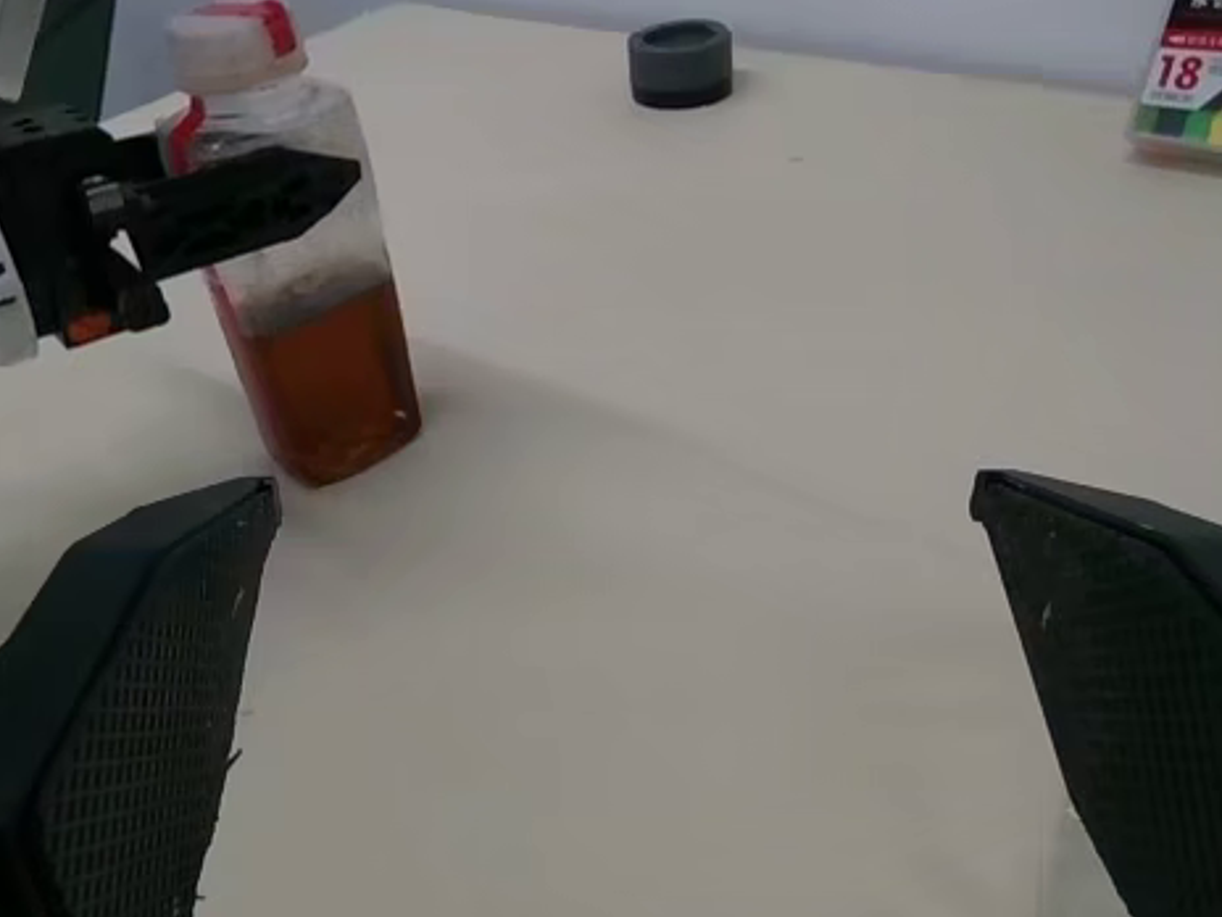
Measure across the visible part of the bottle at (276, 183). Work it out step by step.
Real span: about 16.4 cm
Edge pixels: (219, 4), (368, 468)
Apparent span = sqrt((368 - 219)^2 + (468 - 4)^2) = 487 px
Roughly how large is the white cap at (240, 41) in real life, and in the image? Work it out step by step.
Real span: about 3.6 cm
Edge pixels: (173, 61), (294, 26)
Apparent span = sqrt((294 - 173)^2 + (61 - 26)^2) = 126 px
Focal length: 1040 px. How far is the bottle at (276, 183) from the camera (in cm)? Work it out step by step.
Distance from the camera = focal length * real span / apparent span = 1040 * 16.4 / 487 = 35.0 cm
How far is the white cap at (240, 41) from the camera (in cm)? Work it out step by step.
Distance from the camera = focal length * real span / apparent span = 1040 * 3.6 / 126 = 29.7 cm
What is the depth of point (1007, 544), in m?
0.10
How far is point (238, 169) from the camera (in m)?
0.30
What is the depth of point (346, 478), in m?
0.38
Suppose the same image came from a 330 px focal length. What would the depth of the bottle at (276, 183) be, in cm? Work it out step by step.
Distance from the camera = focal length * real span / apparent span = 330 * 16.4 / 487 = 11.1 cm
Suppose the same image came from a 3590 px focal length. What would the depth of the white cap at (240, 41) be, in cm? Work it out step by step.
Distance from the camera = focal length * real span / apparent span = 3590 * 3.6 / 126 = 102.6 cm
